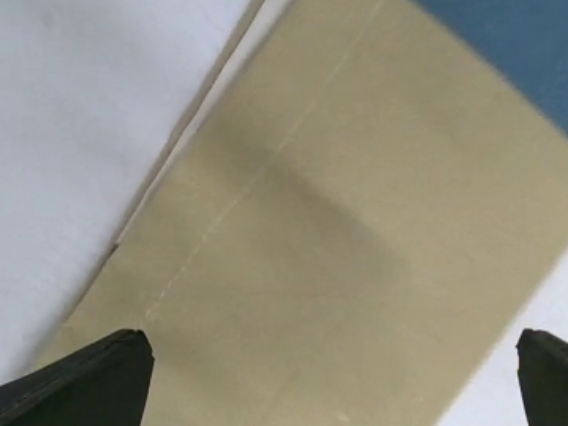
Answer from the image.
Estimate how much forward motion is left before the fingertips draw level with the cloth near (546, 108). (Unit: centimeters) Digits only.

8.3

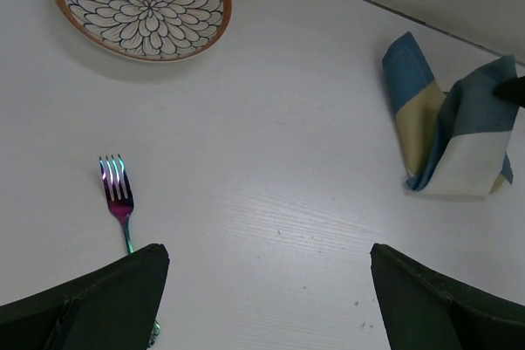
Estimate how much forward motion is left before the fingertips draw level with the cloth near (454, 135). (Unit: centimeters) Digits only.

28.1

